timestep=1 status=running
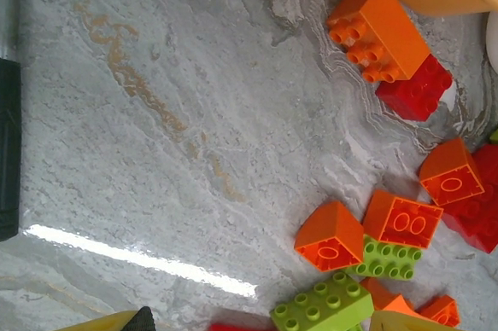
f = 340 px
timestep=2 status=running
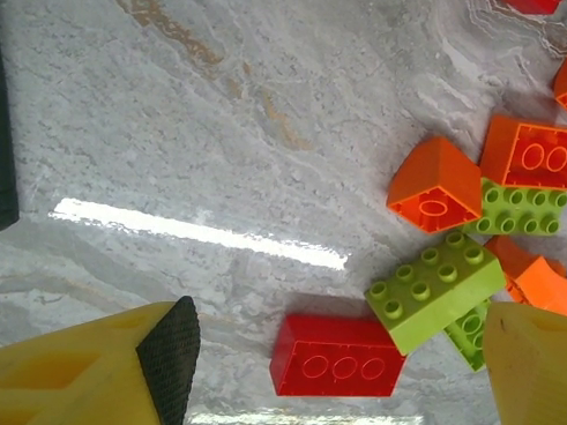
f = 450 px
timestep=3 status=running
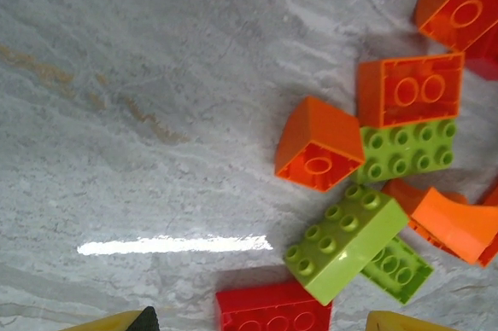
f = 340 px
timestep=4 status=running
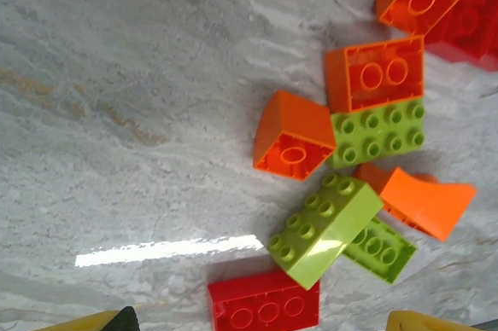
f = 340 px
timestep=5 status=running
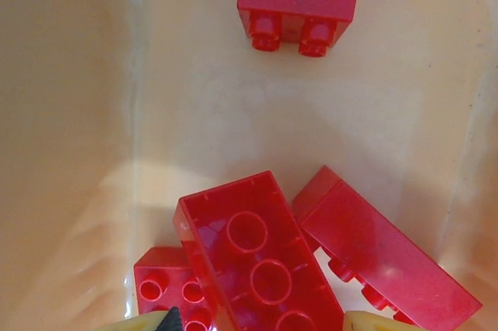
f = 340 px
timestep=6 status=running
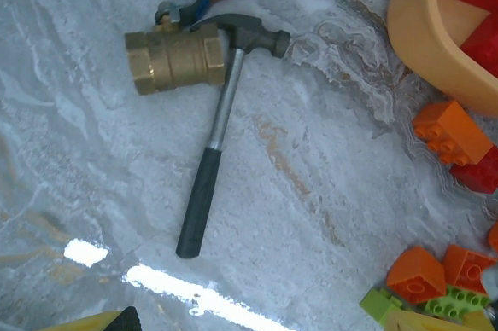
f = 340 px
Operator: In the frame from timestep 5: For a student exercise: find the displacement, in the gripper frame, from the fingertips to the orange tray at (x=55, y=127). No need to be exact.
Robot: That's 61 mm to the left, 50 mm up and 29 mm forward.
